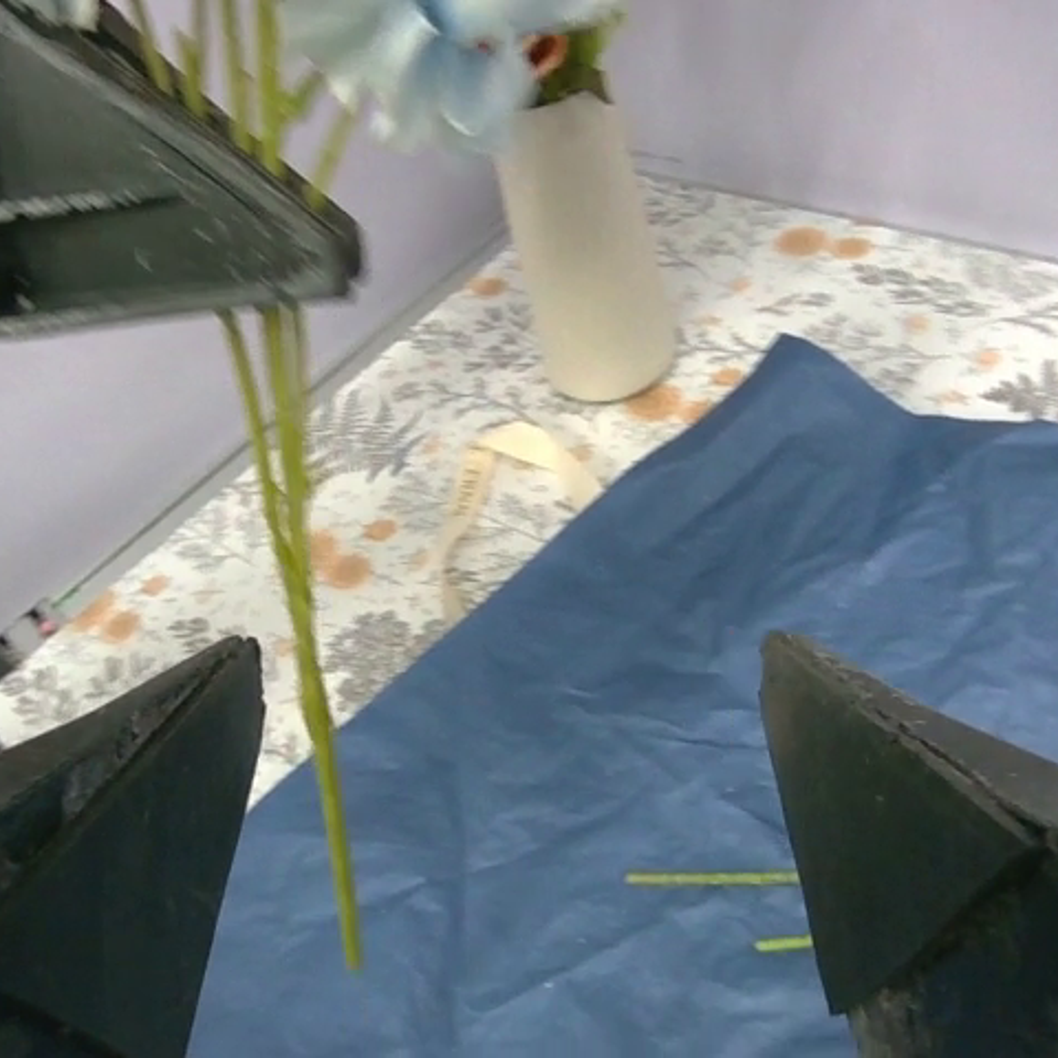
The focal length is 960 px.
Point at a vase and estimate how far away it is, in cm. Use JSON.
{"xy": [605, 318], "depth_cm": 62.8}
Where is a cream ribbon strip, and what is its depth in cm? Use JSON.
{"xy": [521, 441], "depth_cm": 66.1}
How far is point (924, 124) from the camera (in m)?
0.674
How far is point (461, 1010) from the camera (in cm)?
43.7
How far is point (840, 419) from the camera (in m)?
0.578
